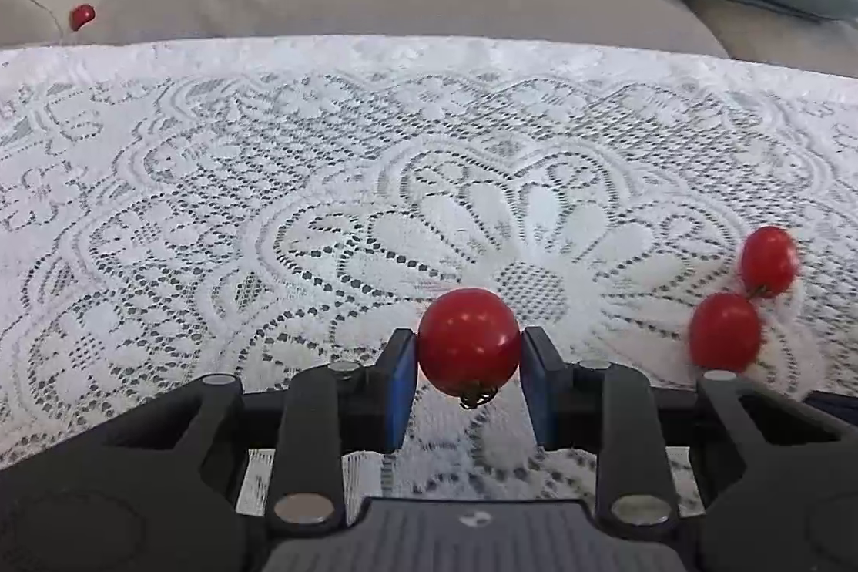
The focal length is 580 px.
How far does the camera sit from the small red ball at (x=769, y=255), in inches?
Roughly 8.9 in.
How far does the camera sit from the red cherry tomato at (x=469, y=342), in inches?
Roughly 5.5 in.
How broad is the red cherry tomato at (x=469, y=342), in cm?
Roughly 2.8 cm.
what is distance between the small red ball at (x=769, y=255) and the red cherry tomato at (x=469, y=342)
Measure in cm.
Roughly 15.5 cm.
